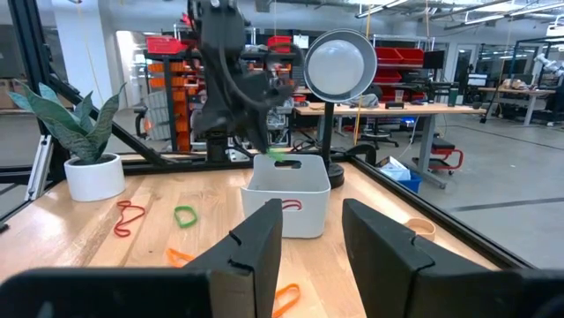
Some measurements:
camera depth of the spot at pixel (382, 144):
406 cm
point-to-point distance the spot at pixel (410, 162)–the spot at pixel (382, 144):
83 cm
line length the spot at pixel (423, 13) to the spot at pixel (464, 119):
235 cm
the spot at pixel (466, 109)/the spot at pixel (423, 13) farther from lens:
the spot at pixel (423, 13)
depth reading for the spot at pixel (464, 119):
589 cm
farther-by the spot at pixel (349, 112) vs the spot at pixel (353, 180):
178 cm
